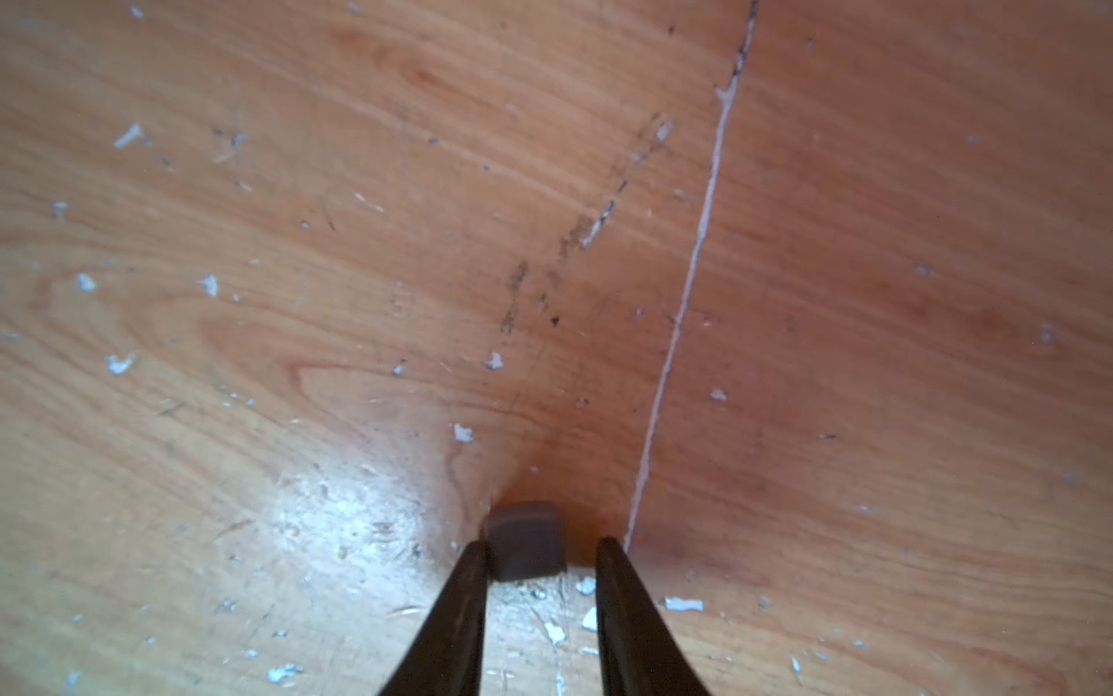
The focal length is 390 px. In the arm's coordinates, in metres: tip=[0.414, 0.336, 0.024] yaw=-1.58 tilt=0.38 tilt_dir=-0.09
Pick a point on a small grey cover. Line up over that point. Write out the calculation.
Small grey cover: pixel (526, 538)
Going straight down, the gripper lands at: (548, 562)
Offset right in the image ≈ -0.005 m
Offset up in the image ≈ 0.006 m
Image right, in the arm's axes = (cos(yaw), sin(yaw)) = (cos(-1.58), sin(-1.58)) = (-0.009, -1.000)
Image up, in the arm's axes = (-sin(yaw), cos(yaw)) = (1.000, -0.009)
Move = offset right * image right + offset up * image up = -0.005 * (-0.009, -1.000) + 0.006 * (1.000, -0.009) = (0.006, 0.005) m
Goal = tip + move = (0.414, 0.336) + (0.006, 0.005) = (0.420, 0.341) m
Length of the move = sqrt(0.006^2 + 0.005^2) = 0.008 m
Lined up before the move (within 0.02 m)? 0.008 < 0.02, so yes
